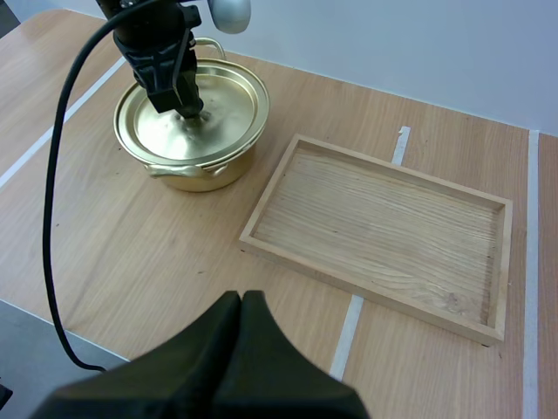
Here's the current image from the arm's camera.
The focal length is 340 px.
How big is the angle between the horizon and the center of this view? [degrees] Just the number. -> 59
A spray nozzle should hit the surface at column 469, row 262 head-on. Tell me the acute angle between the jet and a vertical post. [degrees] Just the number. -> 0
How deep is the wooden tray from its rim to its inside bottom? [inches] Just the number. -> 0.6
